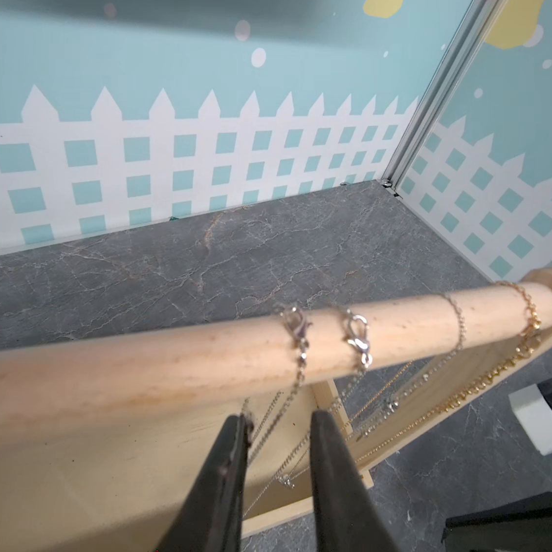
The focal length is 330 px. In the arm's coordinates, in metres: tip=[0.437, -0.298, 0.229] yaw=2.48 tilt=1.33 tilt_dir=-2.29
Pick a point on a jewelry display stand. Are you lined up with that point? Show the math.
Jewelry display stand: at (67, 434)
Where the gripper would land if lowered vertically: (272, 435)
Offset right in the image ≈ -0.047 m
Offset up in the image ≈ -0.013 m
Image right, in the arm's axes = (cos(yaw), sin(yaw)) = (cos(2.48), sin(2.48)) = (-0.789, 0.614)
Image up, in the arm's axes = (-sin(yaw), cos(yaw)) = (-0.614, -0.789)
Move = offset right × image right + offset up × image up = -0.047 × (-0.789, 0.614) + (-0.013) × (-0.614, -0.789) = (0.045, -0.019) m
New position = tip + move = (0.437, -0.298) + (0.045, -0.019) = (0.482, -0.317) m
Length of the move = √(0.045² + (-0.019)²) = 0.049 m
Lined up (within 0.02 m)? 0.049 ≥ 0.02, so no
